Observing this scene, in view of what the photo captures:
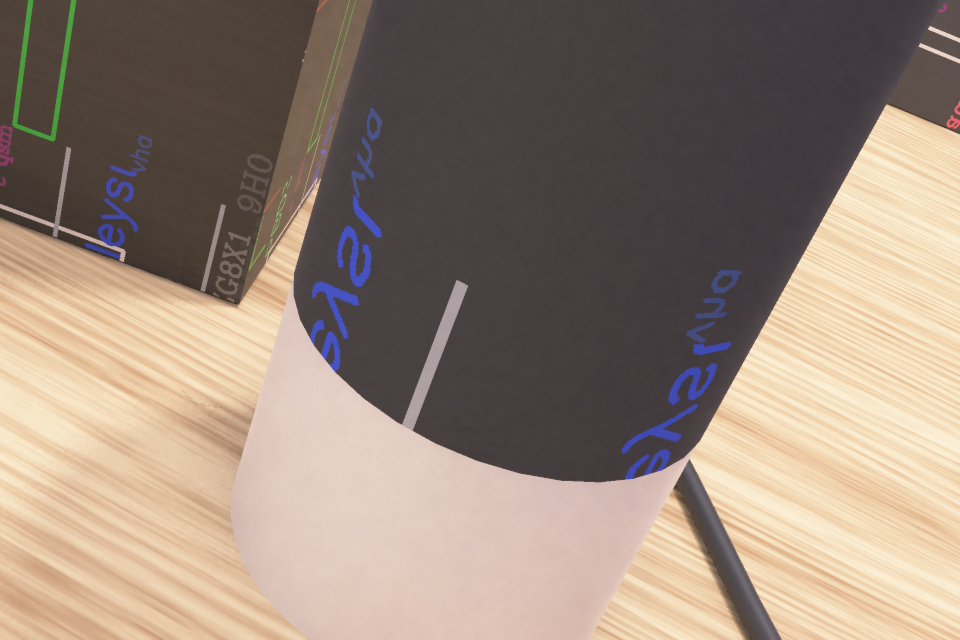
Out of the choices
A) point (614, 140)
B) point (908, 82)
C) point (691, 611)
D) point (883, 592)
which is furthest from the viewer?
point (908, 82)

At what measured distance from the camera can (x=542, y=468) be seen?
143 mm

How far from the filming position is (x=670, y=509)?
214mm

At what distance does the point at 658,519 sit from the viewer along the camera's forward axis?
0.21 metres

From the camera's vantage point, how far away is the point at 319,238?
149 millimetres

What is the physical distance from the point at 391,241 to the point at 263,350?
0.08 metres

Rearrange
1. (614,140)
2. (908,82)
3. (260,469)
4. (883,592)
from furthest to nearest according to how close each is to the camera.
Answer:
(908,82) → (883,592) → (260,469) → (614,140)

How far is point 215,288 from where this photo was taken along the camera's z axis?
0.22 m

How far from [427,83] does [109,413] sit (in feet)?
0.29

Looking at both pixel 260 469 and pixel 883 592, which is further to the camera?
pixel 883 592

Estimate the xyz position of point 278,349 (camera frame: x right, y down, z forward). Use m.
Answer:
(-0.027, 0.004, 0.163)

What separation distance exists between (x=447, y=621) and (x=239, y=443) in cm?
5.2

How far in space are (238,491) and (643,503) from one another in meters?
0.06

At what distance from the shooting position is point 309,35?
192 mm

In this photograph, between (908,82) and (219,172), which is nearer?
(219,172)

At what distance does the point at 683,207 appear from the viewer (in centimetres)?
12.4

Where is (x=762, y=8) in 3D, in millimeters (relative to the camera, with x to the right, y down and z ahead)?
(26, -29, 113)

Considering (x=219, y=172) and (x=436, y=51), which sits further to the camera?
(x=219, y=172)

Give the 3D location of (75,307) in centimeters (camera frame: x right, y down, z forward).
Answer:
(-6.8, -0.2, 20.6)

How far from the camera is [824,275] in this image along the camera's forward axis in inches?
12.36

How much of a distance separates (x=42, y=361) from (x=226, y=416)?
3.0cm

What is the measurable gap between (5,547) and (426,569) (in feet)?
0.19

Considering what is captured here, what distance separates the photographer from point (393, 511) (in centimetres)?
15.0
